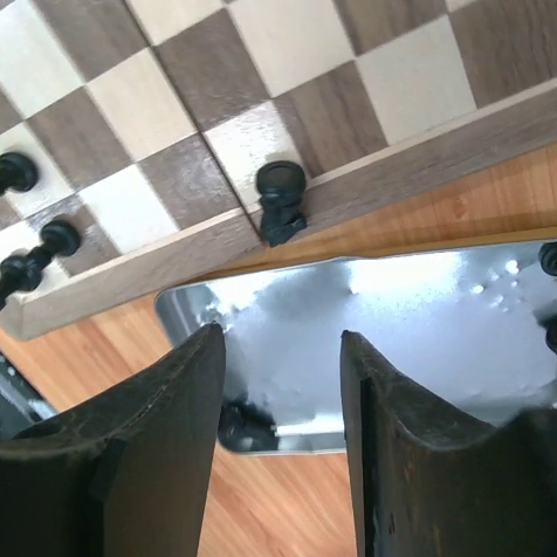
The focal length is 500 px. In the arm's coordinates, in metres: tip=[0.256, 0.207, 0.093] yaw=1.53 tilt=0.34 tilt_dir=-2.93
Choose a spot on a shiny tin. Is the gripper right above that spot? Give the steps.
Shiny tin: at (418, 316)
Where the gripper would land: (299, 249)
Offset right in the image: about 0.054 m
Offset up in the image: about -0.047 m
Image right, in the arm's axes = (cos(yaw), sin(yaw)) = (cos(1.53), sin(1.53)) = (0.041, 0.999)
Image up, in the arm's axes = (-sin(yaw), cos(yaw)) = (-0.999, 0.041)
Move = offset right * image right + offset up * image up = 0.054 * (0.041, 0.999) + (-0.047) * (-0.999, 0.041) = (0.049, 0.052) m
Target = tip + move = (0.256, 0.207) + (0.049, 0.052) = (0.305, 0.259) m
Length of the move = sqrt(0.049^2 + 0.052^2) = 0.071 m
Lined up (within 0.02 m)? 0.071 >= 0.02, so no
